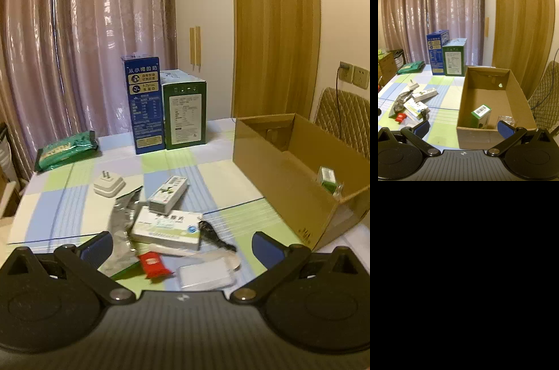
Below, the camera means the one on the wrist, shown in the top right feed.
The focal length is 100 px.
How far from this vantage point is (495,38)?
2.164 ft

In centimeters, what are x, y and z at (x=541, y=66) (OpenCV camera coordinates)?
(64.9, -21.9, 73.8)

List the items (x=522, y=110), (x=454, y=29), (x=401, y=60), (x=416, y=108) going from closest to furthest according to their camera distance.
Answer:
(x=522, y=110) → (x=416, y=108) → (x=454, y=29) → (x=401, y=60)

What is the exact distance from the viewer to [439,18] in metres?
1.229

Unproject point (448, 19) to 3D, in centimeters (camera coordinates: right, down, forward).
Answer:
(-27.3, -106.0, 126.0)

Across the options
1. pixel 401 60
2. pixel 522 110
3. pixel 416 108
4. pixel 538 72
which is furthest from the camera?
pixel 401 60

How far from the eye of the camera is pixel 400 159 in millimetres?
38

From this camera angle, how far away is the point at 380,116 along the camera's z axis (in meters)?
0.382

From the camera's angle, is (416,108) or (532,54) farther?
(532,54)

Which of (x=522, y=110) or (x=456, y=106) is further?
(x=456, y=106)

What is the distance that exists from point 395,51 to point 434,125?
1.646 meters

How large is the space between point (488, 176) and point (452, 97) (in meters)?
0.484

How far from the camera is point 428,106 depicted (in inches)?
18.09

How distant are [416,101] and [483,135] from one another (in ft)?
1.144

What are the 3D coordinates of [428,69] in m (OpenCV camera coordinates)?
(-0.308, -0.162, 0.752)

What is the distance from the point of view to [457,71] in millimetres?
646

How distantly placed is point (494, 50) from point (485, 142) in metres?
0.645

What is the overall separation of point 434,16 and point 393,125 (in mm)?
1541

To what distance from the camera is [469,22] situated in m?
1.241

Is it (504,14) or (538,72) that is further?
(538,72)

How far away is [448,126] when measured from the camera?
0.380 metres

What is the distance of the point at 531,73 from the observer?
793mm

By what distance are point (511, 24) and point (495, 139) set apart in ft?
2.354
